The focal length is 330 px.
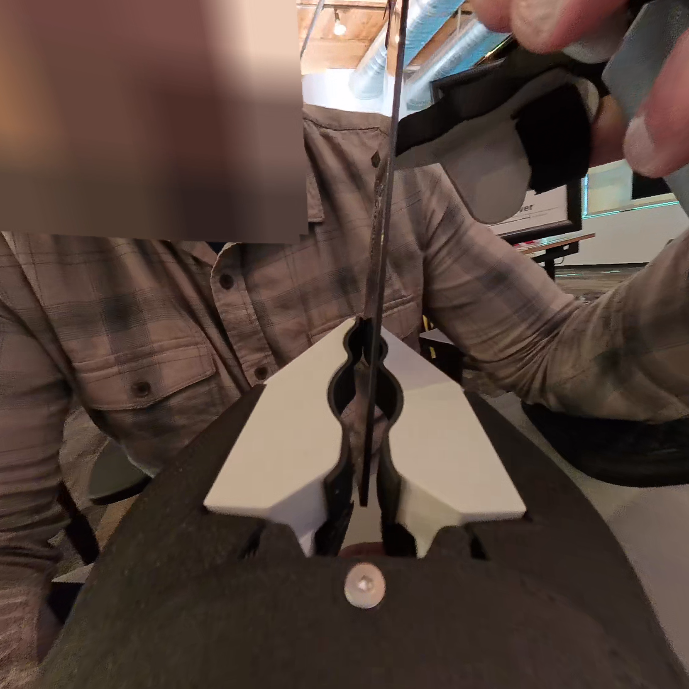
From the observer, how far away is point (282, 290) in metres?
0.322

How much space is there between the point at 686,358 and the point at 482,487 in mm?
208

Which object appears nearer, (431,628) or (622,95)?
(431,628)

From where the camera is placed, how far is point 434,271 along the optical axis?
342 millimetres

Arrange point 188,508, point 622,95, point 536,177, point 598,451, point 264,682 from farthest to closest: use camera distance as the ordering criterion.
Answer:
1. point 598,451
2. point 536,177
3. point 622,95
4. point 188,508
5. point 264,682

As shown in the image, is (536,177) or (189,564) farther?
(536,177)

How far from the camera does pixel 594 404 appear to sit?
0.249 metres

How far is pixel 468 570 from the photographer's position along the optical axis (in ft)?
0.161

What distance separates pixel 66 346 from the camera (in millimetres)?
260

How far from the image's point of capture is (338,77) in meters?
4.447

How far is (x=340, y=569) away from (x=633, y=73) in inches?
6.26

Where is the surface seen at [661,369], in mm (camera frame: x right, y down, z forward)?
(199, 16, 196)

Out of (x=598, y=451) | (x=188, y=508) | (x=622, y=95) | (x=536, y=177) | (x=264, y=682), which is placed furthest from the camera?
(x=598, y=451)

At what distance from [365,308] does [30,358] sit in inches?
10.10

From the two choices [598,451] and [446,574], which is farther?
[598,451]

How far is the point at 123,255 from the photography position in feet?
0.916

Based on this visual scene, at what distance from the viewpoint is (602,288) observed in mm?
3620

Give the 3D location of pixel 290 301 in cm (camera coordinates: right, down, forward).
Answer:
(-5.0, -4.0, 32.5)

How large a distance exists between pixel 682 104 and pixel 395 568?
0.329ft

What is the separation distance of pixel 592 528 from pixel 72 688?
8.2cm

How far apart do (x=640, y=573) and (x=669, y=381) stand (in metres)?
0.120

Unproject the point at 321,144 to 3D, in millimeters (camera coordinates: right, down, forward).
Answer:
(-20, -190, 328)

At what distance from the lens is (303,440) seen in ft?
0.257
